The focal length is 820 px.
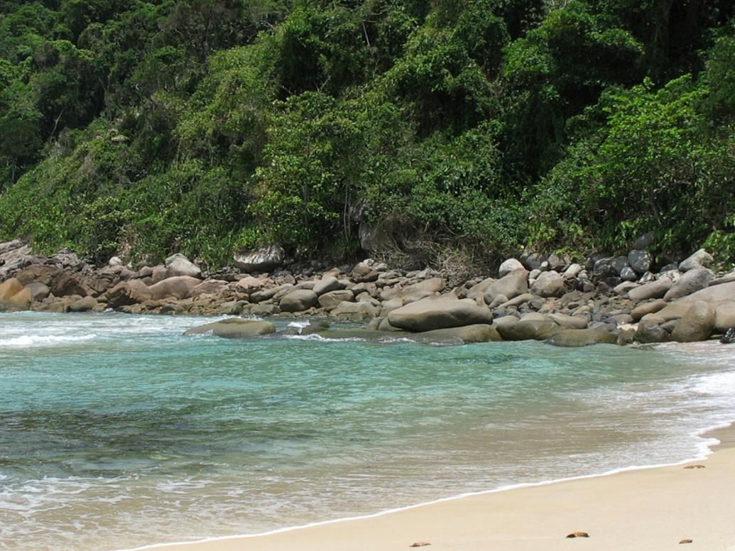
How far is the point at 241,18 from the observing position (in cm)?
3598

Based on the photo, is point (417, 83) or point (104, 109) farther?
point (104, 109)

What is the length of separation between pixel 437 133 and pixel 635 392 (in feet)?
54.3

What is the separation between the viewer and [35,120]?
1716 inches

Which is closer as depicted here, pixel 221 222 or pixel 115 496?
pixel 115 496

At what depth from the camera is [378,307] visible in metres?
18.4

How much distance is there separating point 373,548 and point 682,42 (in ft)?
72.4

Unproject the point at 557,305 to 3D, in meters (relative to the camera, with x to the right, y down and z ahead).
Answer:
(3.84, 0.61, 16.56)

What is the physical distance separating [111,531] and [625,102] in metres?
16.8

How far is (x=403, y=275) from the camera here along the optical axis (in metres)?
21.2

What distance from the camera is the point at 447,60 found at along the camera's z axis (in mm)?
24552

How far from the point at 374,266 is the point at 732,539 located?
18479mm

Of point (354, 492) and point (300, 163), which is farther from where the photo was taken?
point (300, 163)

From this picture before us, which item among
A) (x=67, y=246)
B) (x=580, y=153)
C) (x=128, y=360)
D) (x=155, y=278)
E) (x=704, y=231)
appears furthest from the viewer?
(x=67, y=246)

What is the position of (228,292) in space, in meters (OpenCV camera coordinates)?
(-3.70, 0.46, 22.14)

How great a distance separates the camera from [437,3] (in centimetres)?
2627

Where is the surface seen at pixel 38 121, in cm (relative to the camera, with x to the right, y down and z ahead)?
(-1716, -804, 4373)

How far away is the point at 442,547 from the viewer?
398cm

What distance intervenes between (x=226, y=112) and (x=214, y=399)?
2185 cm

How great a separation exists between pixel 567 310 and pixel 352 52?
14897 mm

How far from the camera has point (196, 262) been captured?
87.5 feet

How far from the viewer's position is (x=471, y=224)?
20.7 metres

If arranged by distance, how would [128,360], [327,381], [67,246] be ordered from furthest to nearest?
1. [67,246]
2. [128,360]
3. [327,381]
